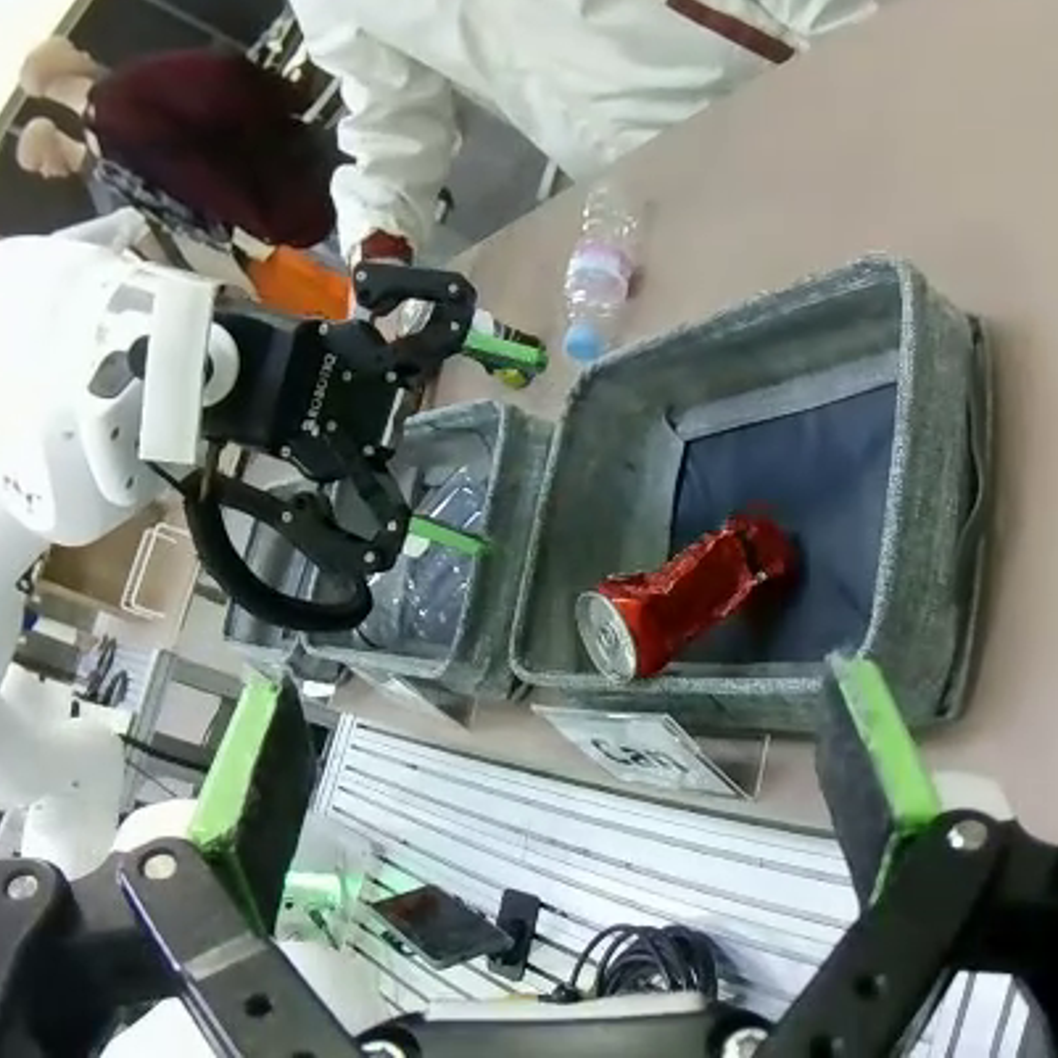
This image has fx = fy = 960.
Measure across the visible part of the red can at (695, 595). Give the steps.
Real span ≈ 13.1 cm
Opposite edges: (585, 650), (791, 548)
Apparent span = sqrt((791 - 585)^2 + (650 - 548)^2) = 230 px
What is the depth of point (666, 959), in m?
0.63
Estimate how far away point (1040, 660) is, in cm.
38.6
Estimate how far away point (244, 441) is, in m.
0.43
